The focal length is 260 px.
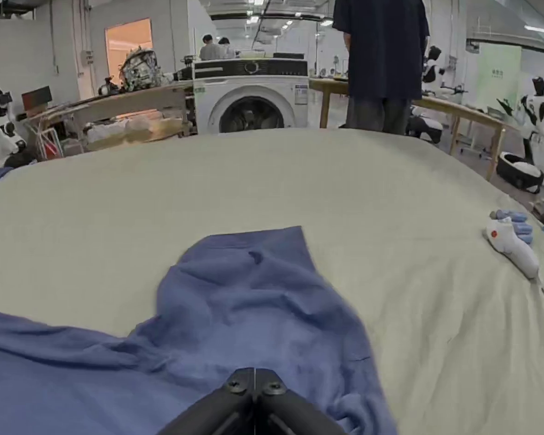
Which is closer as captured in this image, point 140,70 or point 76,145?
point 140,70

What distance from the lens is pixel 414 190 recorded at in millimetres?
503

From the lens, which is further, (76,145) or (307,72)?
(76,145)

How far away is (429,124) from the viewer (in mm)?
3535

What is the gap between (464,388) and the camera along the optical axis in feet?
0.54

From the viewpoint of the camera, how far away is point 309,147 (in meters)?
0.71

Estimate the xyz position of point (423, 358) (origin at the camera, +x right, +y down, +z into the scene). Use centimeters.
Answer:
(14.6, 12.5, 19.6)

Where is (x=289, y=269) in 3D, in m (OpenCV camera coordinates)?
(0.018, 0.053, 0.262)

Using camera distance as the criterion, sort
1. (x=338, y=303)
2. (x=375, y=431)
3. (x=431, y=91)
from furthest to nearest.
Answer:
1. (x=431, y=91)
2. (x=338, y=303)
3. (x=375, y=431)

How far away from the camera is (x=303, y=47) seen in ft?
22.78

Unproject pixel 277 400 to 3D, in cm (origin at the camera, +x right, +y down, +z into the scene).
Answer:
(0.3, 6.3, 7.7)

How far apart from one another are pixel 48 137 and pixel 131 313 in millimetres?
4725

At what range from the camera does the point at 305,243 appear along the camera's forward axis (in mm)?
309

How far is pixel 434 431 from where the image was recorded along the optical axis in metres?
0.14

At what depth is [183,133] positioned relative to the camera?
159.9cm

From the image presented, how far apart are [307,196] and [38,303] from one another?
44.0 centimetres

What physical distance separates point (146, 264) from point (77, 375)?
0.16m

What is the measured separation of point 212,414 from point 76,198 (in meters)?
0.57

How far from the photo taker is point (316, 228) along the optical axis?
0.37 meters

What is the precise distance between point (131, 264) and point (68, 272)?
10.0 cm

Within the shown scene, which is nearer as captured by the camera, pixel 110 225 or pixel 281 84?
pixel 110 225

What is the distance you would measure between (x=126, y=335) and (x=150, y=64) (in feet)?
5.25

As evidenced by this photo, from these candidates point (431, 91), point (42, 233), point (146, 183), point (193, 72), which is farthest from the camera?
point (431, 91)
